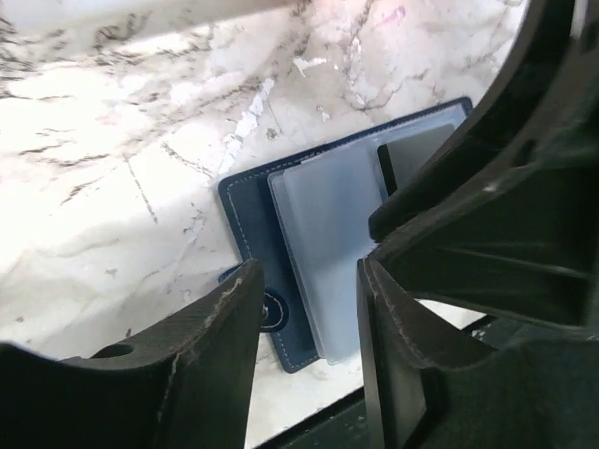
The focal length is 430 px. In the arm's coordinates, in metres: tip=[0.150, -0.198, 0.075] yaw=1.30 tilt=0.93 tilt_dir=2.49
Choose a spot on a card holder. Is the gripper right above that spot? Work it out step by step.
Card holder: at (245, 193)
Spot straight below the gripper: (257, 250)
Error right in the image ≈ -0.006 m
Error up in the image ≈ 0.028 m
Image right, in the arm's axes = (cos(yaw), sin(yaw)) = (cos(1.30), sin(1.30)) = (0.267, 0.964)
Image up, in the arm's axes = (-sin(yaw), cos(yaw)) = (-0.964, 0.267)
Move = error right × image right + error up × image up = -0.006 × (0.267, 0.964) + 0.028 × (-0.964, 0.267) = (-0.029, 0.002) m
Goal = tip + move = (0.150, -0.198) + (-0.029, 0.002) = (0.121, -0.196) m
Length of the move = √((-0.029)² + 0.002²) = 0.029 m
Lined up (within 0.02 m)? 0.029 ≥ 0.02, so no
